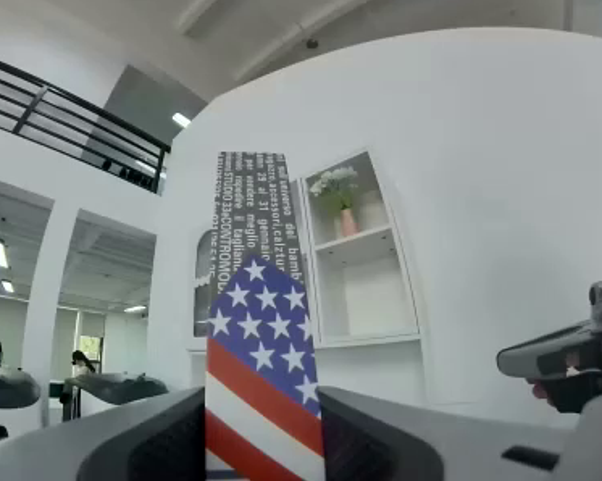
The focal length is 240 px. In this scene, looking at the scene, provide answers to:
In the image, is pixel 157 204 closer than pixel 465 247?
No

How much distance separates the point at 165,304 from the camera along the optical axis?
163.2 centimetres

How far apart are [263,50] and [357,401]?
4.352 m

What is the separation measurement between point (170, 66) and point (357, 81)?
10.082ft

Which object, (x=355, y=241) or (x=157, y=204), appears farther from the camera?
(x=157, y=204)

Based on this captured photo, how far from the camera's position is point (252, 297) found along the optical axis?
10.1 cm

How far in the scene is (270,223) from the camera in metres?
0.119

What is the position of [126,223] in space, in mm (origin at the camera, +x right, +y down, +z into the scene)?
(-1534, -190, 1830)

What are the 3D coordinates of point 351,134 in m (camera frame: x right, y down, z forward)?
(0.253, -0.517, 1.179)

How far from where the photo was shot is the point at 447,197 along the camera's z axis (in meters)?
0.847

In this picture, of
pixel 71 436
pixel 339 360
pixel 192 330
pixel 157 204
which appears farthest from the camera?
pixel 157 204

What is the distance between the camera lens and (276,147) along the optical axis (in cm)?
146.1

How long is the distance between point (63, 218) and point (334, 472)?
2240 millimetres

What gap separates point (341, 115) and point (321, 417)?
139.4 cm

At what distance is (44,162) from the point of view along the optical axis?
1.282m

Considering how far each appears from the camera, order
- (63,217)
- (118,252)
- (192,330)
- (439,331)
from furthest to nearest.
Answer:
1. (118,252)
2. (63,217)
3. (192,330)
4. (439,331)

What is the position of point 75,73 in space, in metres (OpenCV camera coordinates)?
(-2.556, -2.160, 1.892)

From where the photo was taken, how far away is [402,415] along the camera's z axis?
6.8 cm

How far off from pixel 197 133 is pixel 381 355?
2.482m

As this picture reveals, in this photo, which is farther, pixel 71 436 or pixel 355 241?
pixel 355 241

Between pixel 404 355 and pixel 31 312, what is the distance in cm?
212.9

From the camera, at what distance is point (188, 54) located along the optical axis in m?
2.873

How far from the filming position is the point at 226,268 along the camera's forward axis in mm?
105
